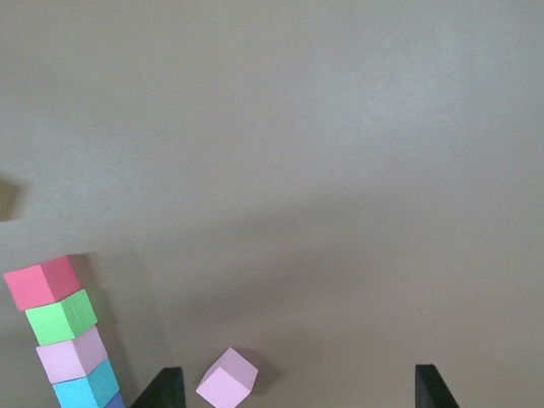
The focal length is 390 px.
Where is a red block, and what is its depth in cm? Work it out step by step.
Pixel: (42, 284)
Edges: (36, 264), (49, 303)
Apparent span = √((49 − 36)² + (303 − 264)²) = 41 px
Actual span ≈ 6.0 cm
Depth = focal length × actual span ÷ apparent span = 390 × 6.0 ÷ 41 = 57.1 cm
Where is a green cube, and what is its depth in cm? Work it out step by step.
Pixel: (59, 322)
Edges: (56, 302), (69, 339)
Apparent span = √((69 − 56)² + (339 − 302)²) = 39 px
Actual span ≈ 6.1 cm
Depth = focal length × actual span ÷ apparent span = 390 × 6.1 ÷ 39 = 61.0 cm
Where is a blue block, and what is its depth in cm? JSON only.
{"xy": [84, 396], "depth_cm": 59.6}
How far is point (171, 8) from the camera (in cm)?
54.3
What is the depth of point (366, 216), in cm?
59.1
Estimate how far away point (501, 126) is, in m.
0.55
